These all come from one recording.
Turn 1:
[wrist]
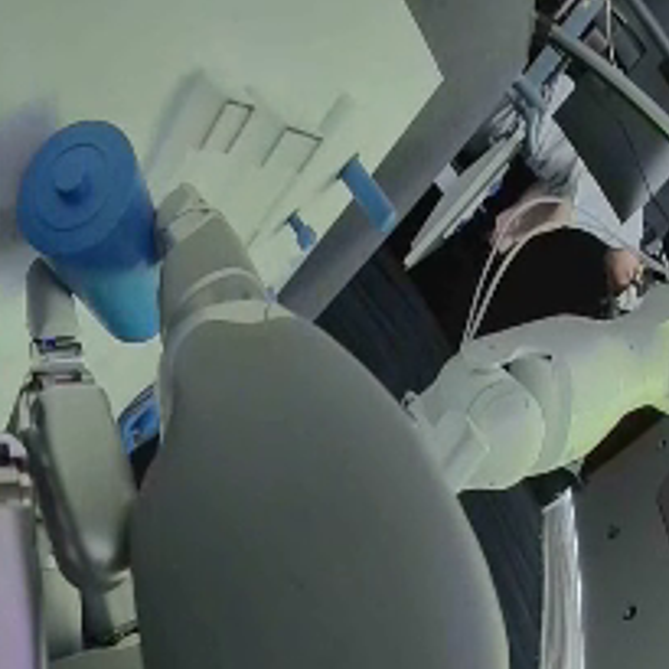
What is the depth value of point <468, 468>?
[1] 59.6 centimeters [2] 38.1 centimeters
[2]
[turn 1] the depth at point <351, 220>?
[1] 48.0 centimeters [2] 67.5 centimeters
[1]
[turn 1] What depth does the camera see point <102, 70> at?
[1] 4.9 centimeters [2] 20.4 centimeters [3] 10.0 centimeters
[3]
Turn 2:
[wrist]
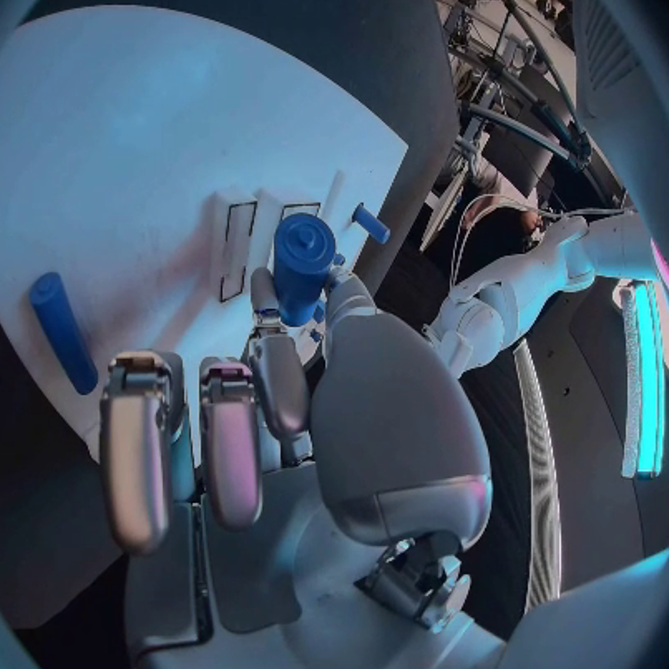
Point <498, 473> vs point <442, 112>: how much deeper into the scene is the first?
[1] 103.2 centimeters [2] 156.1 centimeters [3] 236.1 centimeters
[1]
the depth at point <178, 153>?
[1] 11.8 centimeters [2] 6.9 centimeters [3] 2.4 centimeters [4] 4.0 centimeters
[2]
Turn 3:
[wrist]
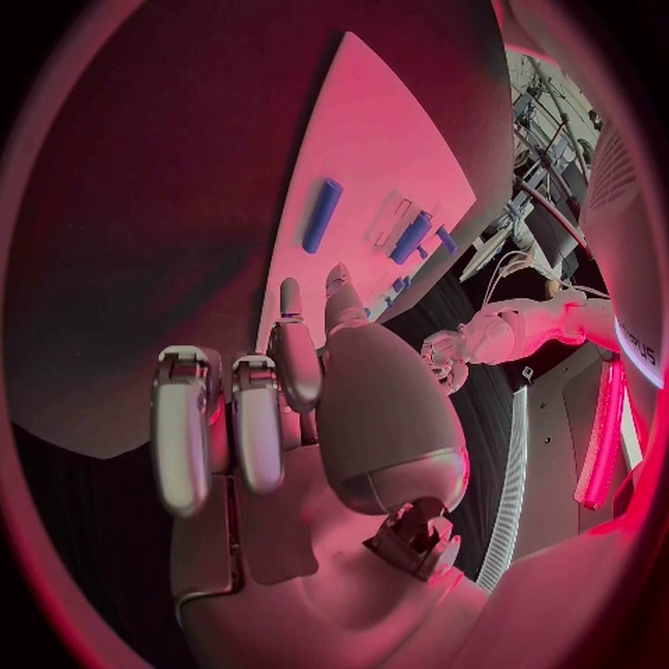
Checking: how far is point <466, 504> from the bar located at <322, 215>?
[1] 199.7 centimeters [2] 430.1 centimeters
[1]
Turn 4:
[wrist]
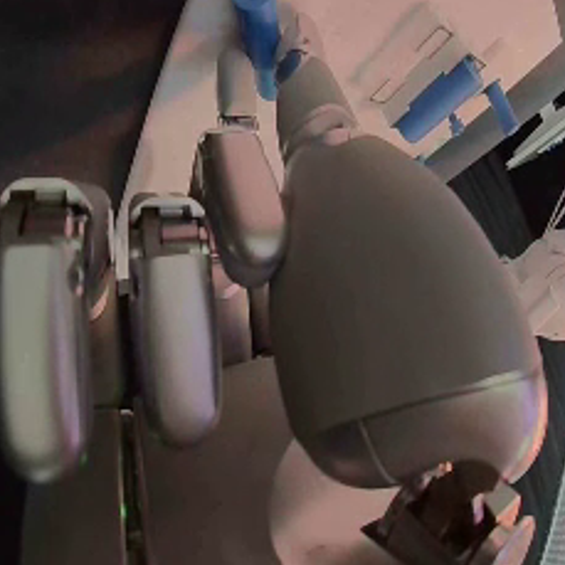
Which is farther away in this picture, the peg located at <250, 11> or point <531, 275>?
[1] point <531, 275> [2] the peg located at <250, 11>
[1]
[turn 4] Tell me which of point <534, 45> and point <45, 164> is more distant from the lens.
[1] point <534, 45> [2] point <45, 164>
[1]
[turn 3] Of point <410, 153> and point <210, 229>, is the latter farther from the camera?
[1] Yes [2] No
[2]
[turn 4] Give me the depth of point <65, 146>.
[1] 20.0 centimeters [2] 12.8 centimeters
[2]
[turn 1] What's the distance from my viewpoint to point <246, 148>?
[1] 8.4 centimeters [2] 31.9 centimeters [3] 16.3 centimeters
[3]
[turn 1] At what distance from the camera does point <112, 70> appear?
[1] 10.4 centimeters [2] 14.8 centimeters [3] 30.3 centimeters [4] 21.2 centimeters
[1]
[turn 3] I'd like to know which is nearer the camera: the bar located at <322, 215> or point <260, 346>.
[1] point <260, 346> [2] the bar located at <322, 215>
[2]
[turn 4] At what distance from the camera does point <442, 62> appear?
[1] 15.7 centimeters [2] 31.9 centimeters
[1]
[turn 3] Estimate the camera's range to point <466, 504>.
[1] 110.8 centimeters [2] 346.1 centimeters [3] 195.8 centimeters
[1]
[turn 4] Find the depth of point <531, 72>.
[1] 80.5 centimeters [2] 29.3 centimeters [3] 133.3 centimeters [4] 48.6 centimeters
[2]
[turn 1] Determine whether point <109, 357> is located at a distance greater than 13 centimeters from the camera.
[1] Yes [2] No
[1]
